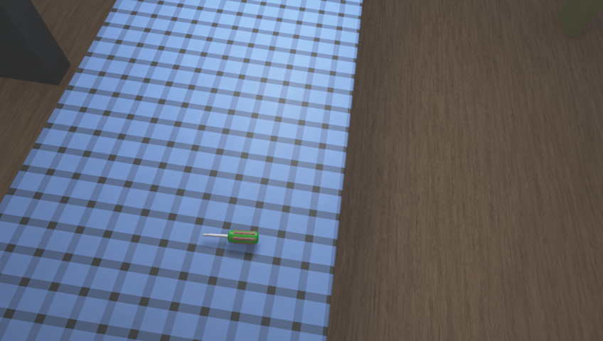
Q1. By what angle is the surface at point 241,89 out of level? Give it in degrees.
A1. 0

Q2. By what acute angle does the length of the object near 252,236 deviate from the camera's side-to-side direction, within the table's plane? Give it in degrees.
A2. 3

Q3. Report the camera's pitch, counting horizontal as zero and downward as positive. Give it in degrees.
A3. 61

